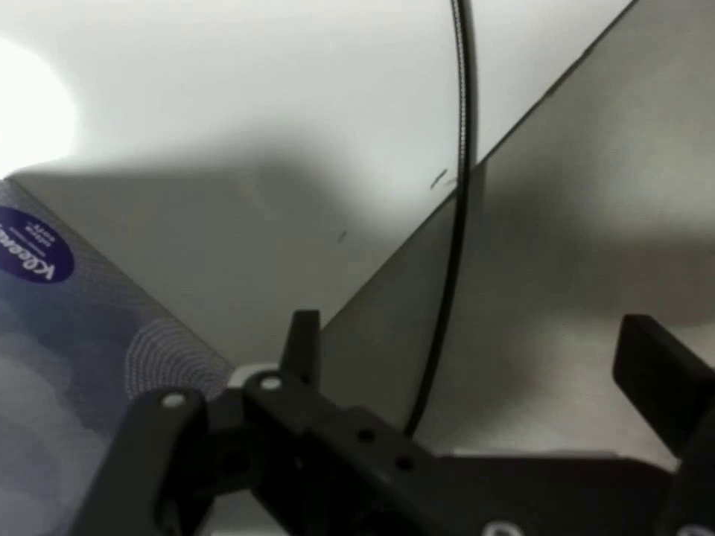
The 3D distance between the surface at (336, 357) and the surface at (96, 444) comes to 8.9 centimeters.
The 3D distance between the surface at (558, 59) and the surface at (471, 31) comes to 2.8 centimeters.
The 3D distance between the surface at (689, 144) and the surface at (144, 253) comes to 18.6 centimeters.
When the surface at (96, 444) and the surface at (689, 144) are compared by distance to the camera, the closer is the surface at (96, 444).
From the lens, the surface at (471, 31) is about 16.3 centimeters away.
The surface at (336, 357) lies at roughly 20.8 centimeters from the camera.
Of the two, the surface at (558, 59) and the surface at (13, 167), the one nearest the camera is the surface at (558, 59).
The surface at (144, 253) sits 19.8 centimeters from the camera.
